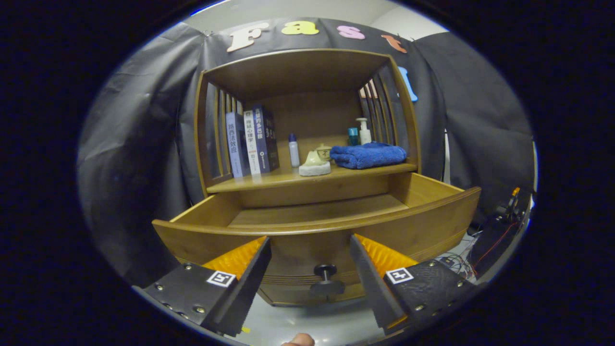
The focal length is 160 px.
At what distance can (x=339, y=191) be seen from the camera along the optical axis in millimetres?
475

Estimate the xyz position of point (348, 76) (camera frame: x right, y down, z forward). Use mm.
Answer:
(137, -435, 449)

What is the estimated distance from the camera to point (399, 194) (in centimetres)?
40.1

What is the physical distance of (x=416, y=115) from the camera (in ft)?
2.24

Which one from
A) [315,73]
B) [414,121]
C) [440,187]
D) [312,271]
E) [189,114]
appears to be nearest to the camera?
[312,271]

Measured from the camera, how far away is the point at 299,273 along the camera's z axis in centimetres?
15.1

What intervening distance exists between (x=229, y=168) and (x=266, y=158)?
0.432 feet

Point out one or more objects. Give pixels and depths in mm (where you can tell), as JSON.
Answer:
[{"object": "tabletop", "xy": [288, 179], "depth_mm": 346}, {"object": "folded blue towel", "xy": [368, 154], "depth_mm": 348}, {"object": "drawer", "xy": [316, 226]}]

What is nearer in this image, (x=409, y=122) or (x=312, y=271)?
(x=312, y=271)

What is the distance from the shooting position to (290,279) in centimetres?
15.2

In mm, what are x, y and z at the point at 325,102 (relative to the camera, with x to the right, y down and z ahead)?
(60, -392, 618)

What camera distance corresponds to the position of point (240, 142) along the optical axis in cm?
47.7

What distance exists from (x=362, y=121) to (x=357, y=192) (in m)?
0.32

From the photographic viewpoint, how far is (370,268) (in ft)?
0.27

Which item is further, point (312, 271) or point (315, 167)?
point (315, 167)

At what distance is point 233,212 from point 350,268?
38.0 cm

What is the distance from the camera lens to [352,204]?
0.44 m

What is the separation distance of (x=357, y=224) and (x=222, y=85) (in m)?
0.59
